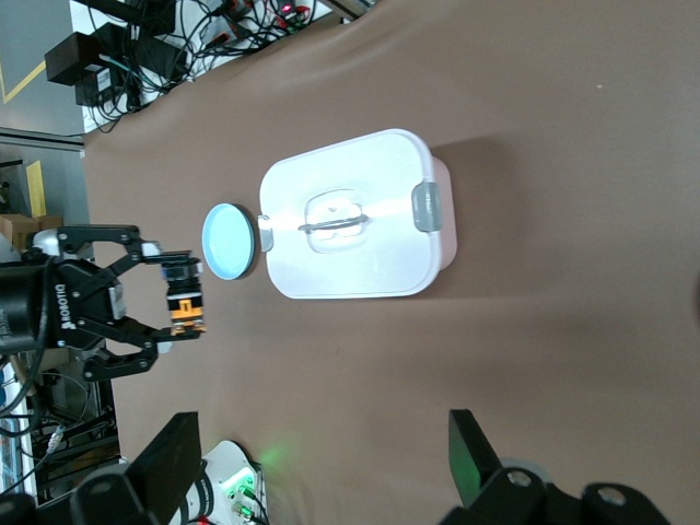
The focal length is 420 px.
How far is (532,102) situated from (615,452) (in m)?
0.523

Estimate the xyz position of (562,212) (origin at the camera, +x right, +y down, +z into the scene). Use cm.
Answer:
(30.6, -7.6, 61.6)

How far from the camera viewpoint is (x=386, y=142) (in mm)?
607

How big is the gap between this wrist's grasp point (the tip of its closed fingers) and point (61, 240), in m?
0.321

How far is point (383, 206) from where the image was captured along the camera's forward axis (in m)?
0.615

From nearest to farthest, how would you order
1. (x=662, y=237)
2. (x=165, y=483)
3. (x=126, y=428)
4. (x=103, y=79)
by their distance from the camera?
(x=165, y=483)
(x=662, y=237)
(x=103, y=79)
(x=126, y=428)

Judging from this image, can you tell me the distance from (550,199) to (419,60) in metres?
0.324

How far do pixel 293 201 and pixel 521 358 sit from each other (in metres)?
0.448

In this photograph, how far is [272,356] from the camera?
994mm

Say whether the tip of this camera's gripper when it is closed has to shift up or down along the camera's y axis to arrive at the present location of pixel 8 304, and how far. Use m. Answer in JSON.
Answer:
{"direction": "up", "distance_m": 0.027}

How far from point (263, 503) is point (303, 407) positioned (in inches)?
12.74

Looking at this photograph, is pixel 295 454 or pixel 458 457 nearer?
pixel 458 457

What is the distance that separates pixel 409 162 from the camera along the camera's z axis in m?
0.580

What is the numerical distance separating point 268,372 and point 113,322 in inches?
25.81

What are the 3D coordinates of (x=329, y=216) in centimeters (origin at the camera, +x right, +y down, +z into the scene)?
(-3.7, -7.7, 67.6)

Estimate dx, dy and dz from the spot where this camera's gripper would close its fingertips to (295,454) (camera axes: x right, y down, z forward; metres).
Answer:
(-0.122, 0.382, 0.818)

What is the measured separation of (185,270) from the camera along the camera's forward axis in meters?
0.384

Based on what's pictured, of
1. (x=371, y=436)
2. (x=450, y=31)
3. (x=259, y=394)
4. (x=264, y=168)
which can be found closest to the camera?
(x=450, y=31)

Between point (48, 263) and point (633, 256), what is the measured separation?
0.678 metres

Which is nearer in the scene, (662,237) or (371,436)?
(662,237)

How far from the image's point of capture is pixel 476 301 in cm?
70.1

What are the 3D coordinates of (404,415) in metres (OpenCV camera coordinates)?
(0.096, 0.285, 0.800)

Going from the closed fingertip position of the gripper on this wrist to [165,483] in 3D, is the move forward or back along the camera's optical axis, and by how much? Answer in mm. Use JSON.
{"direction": "back", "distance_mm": 42}

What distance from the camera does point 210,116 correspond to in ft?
3.429

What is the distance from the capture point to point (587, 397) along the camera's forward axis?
0.617 m

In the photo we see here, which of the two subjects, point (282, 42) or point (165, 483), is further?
point (282, 42)

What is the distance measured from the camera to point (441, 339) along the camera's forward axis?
2.436 ft
